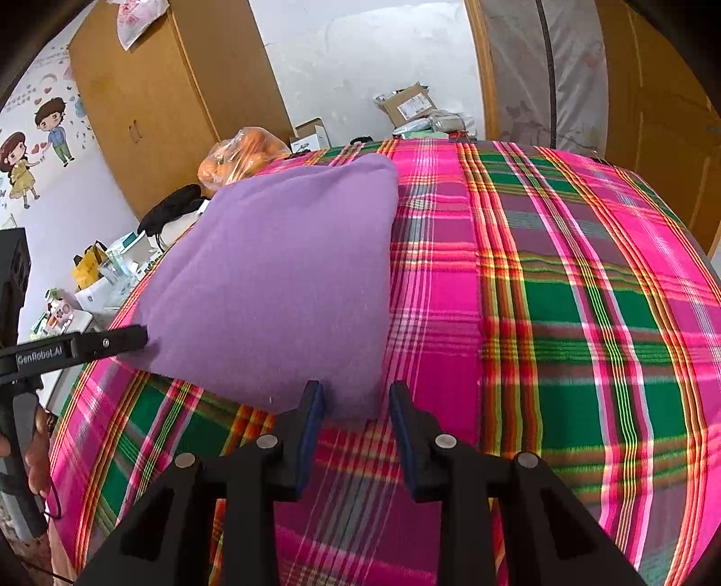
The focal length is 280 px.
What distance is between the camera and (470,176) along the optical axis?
27.3cm

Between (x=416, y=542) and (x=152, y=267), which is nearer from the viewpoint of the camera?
(x=416, y=542)

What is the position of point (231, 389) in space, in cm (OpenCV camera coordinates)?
(-6.8, 3.9, 13.5)

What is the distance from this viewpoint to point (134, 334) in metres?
0.155

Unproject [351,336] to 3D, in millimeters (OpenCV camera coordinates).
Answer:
(-3, 10, 135)

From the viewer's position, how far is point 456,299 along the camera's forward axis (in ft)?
0.533

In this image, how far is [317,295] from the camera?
0.494 ft

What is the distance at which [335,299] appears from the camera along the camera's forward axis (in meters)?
0.148

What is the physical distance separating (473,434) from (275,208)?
209 millimetres

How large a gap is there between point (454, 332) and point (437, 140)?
403 mm

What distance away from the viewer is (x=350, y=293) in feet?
0.485

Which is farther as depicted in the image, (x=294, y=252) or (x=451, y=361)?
(x=294, y=252)

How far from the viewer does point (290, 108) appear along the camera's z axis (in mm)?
1089

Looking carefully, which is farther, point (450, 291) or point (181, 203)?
point (181, 203)

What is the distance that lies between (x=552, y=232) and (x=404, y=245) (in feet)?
0.434

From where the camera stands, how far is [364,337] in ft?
0.437

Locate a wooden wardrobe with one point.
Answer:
(149, 104)

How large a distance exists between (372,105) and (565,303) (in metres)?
1.320
